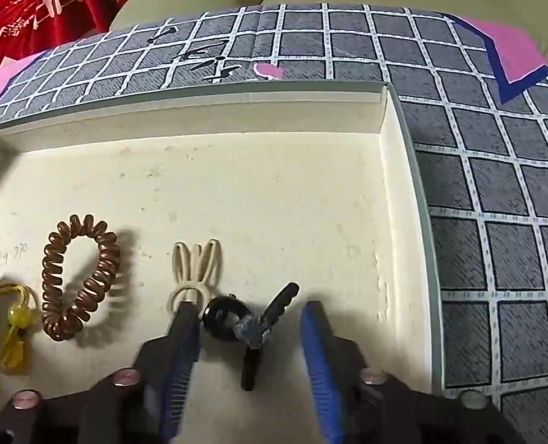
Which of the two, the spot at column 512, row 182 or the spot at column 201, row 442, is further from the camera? I think the spot at column 512, row 182.
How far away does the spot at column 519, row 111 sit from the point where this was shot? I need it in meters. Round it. Depth: 0.19 m.
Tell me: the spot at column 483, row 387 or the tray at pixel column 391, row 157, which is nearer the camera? The nearer one is the spot at column 483, row 387.
